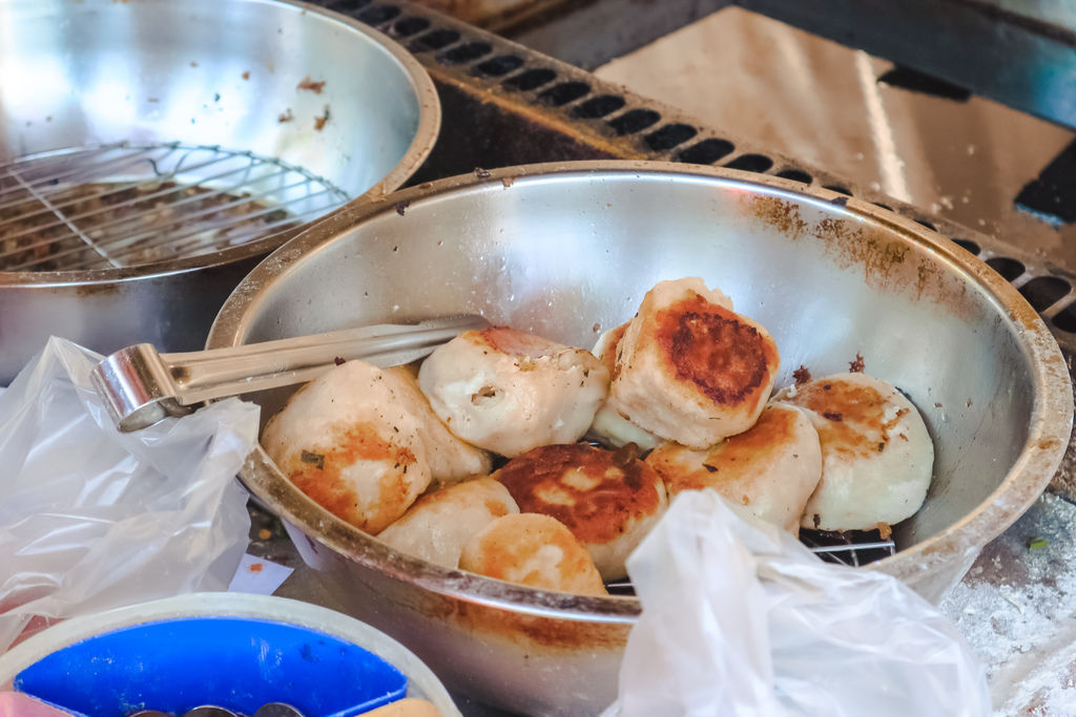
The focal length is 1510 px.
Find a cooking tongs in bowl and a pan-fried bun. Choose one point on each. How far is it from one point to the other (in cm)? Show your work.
Cooking tongs in bowl: pixel (252, 366), depth ≈ 65.3 cm
Pan-fried bun: pixel (513, 389), depth ≈ 68.9 cm
Difference in the image plane ≈ 11.3 cm
Depth difference = 68.9 − 65.3 = 3.6 cm
Distance = √(difference in the image plane² + depth difference²) = √(11.3² + 3.6²) = 11.9 cm
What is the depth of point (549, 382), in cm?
69.2
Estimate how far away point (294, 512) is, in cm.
58.0
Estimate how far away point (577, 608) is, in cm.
54.4
